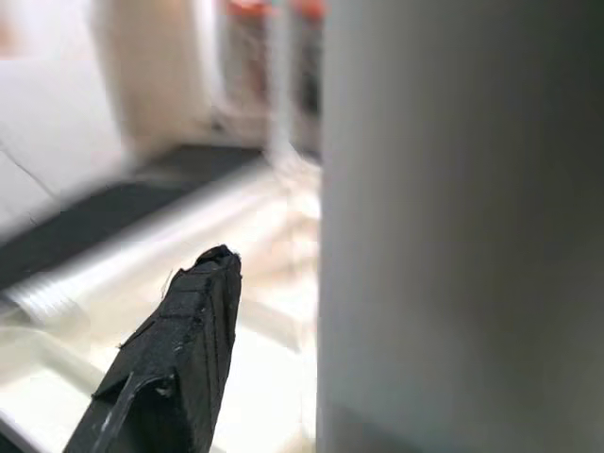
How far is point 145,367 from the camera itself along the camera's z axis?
62 millimetres

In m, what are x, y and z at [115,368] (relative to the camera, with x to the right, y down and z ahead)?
(-0.033, 0.026, 0.068)

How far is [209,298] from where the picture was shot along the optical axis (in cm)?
7.7

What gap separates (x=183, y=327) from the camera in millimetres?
69

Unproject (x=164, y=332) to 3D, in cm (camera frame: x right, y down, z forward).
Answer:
(-2.5, 2.0, 6.9)

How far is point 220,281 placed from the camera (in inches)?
3.32

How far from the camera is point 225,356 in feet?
0.277

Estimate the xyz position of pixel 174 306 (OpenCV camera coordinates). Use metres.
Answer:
(-0.026, 0.017, 0.077)

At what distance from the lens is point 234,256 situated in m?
0.100

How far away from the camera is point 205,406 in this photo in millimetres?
72

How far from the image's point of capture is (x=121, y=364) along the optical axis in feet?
0.220

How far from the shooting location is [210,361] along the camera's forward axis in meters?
0.074
